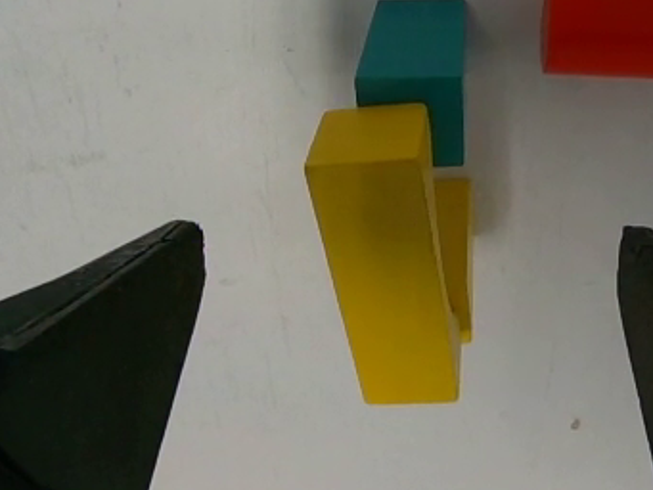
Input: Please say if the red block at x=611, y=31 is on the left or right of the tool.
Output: Right.
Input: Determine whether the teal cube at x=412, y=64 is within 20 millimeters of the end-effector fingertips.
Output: No.
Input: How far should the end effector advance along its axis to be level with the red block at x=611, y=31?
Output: 68 millimeters.
